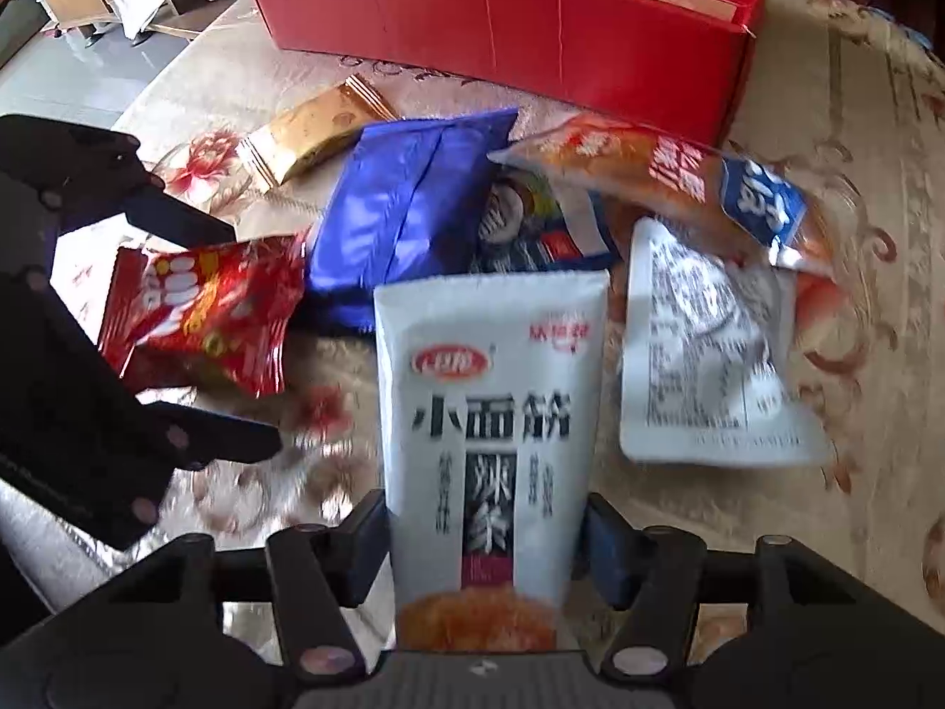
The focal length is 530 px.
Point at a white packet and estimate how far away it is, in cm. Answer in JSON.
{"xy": [489, 383], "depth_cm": 12.8}
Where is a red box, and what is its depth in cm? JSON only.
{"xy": [514, 19], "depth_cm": 19.7}
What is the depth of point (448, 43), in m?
0.229
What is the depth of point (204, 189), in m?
0.238
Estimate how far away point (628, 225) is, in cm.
20.0
